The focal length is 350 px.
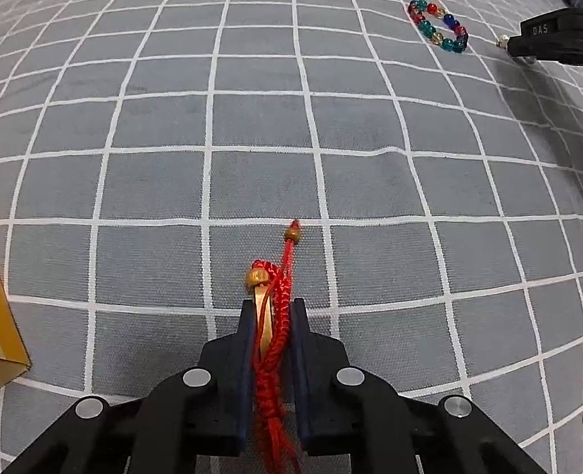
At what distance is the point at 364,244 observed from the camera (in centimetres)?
14.3

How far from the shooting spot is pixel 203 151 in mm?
152

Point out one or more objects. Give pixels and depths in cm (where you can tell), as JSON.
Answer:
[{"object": "red braided cord bracelet", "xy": [274, 339]}, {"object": "glass bead bracelet", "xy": [438, 26]}, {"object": "grey checked bedspread", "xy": [263, 96], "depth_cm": 17.0}]

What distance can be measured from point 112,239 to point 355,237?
102 mm

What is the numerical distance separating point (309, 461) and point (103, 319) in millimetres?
94

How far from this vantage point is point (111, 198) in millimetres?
138

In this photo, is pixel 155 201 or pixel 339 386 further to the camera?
pixel 155 201

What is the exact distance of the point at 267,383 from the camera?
0.327 feet

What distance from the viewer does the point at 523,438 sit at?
110 mm

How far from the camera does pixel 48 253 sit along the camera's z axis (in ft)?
0.409

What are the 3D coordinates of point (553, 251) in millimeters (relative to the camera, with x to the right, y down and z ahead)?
(148, 9, 154)

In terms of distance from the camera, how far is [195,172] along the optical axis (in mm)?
147

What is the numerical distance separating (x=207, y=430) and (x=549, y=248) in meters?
0.189

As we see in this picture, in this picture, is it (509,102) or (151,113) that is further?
(509,102)

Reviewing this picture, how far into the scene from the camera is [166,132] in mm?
154

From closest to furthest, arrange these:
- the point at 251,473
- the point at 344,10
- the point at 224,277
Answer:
the point at 251,473, the point at 224,277, the point at 344,10

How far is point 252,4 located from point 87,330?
0.238m

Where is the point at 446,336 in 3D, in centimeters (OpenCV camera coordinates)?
(6.4, 4.1, 12.9)
